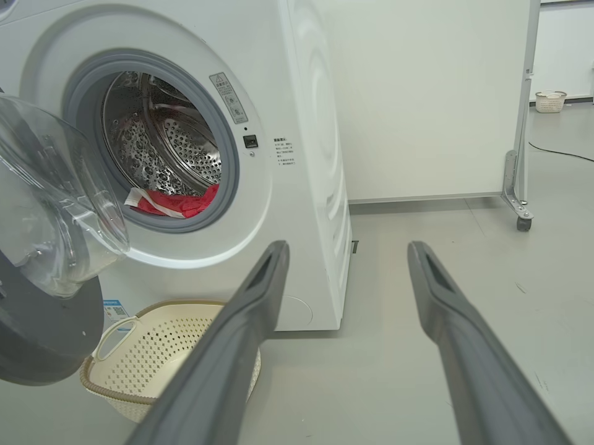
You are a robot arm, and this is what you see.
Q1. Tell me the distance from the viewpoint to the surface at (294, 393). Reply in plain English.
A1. Its depth is about 57.3 cm.

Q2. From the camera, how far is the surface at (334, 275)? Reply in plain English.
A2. 64.1 cm or so.

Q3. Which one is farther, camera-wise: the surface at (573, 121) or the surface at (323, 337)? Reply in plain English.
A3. That would be the surface at (573, 121).

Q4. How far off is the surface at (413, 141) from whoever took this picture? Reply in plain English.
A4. About 97.7 cm from the camera.

